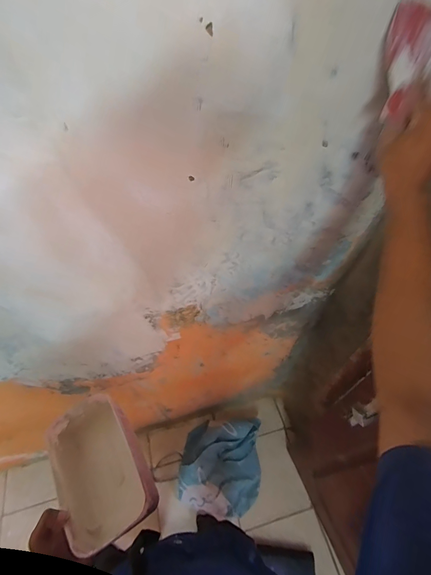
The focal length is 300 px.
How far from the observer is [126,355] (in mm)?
750

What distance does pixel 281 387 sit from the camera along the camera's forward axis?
1412mm

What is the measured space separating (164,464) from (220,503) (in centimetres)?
26.9

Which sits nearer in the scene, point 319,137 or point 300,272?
point 319,137

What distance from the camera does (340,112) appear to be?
14.76 inches

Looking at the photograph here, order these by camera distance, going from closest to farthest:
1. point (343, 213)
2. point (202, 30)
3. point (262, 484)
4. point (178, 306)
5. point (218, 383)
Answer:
point (202, 30), point (343, 213), point (178, 306), point (218, 383), point (262, 484)

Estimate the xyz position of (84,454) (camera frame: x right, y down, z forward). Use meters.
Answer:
(-0.213, 0.271, 0.488)

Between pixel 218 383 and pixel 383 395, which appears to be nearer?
pixel 383 395

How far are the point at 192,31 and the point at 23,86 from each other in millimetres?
161

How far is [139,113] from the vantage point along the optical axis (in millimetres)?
316

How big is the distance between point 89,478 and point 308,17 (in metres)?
0.654

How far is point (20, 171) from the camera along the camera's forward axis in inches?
13.08

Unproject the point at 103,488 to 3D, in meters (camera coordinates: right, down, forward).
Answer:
(-0.173, 0.311, 0.464)

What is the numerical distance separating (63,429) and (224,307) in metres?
0.374

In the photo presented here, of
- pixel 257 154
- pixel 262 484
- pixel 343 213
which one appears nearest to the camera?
pixel 257 154

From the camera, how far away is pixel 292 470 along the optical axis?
1.277 m

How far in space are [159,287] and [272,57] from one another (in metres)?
0.374

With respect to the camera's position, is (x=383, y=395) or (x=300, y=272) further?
(x=300, y=272)

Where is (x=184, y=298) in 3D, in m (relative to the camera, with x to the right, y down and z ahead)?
(-0.062, 0.022, 0.607)

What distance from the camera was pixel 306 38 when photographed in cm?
30.1

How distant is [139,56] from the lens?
27.7 centimetres

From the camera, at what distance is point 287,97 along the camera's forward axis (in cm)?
34.3

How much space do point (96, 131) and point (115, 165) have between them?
0.042 metres
